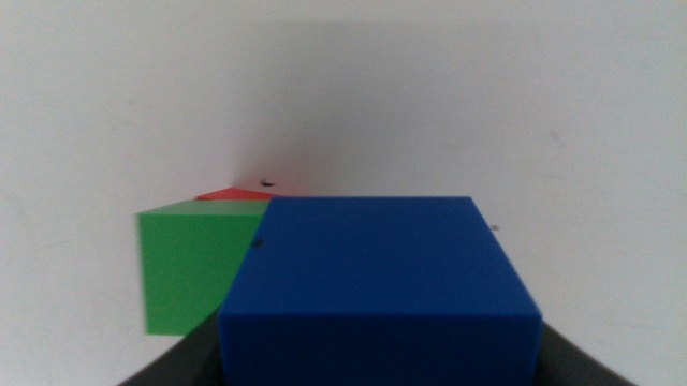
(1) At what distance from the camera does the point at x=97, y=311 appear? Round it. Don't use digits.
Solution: Thirty centimetres.
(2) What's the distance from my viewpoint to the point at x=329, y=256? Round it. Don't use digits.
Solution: Ten centimetres.
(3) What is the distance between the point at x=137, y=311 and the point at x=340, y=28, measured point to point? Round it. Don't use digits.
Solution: Twenty centimetres.
